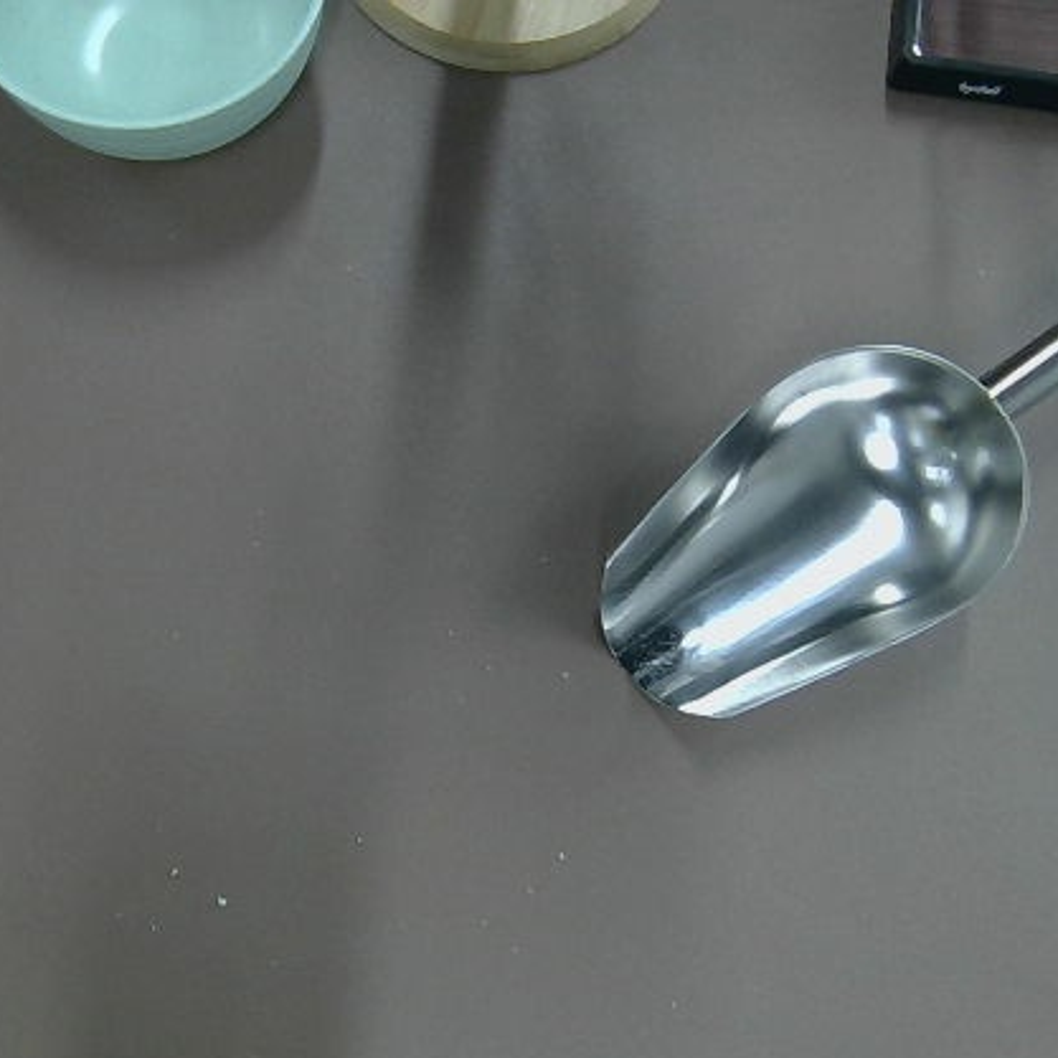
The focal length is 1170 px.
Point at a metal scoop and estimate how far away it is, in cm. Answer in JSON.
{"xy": [853, 508], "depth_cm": 40.5}
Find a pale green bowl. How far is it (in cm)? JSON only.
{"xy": [133, 77], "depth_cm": 46.0}
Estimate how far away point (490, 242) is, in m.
0.450
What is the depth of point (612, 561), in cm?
41.0
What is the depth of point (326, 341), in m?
0.443
